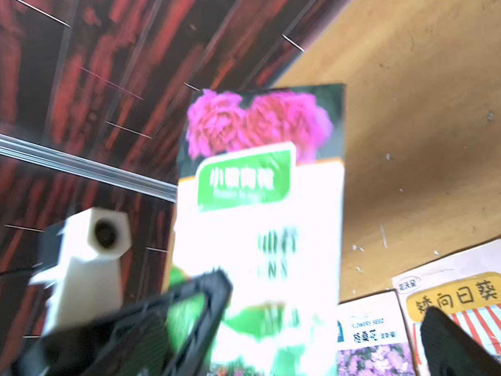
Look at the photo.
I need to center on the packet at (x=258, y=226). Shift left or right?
Left
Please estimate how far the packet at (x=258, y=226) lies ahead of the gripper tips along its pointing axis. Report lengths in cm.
5.8 cm
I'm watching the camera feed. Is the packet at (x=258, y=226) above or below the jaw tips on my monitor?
Above
